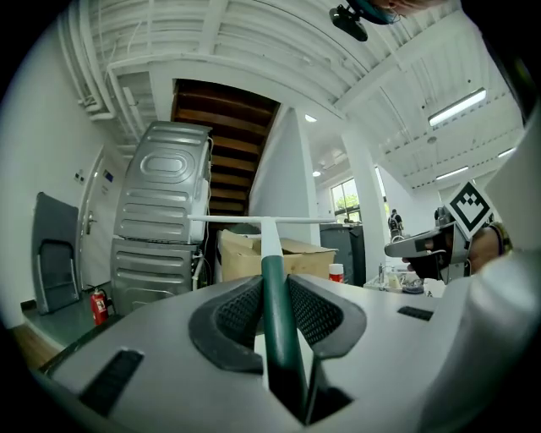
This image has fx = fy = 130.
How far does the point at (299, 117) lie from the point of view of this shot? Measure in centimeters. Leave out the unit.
122.9
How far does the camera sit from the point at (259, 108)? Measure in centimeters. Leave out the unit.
127.2
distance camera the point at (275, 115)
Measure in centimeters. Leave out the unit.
134.6
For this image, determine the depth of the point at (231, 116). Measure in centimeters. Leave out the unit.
131.6
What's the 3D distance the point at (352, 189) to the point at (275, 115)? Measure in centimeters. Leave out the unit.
430.0
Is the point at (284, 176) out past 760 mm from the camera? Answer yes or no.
Yes.
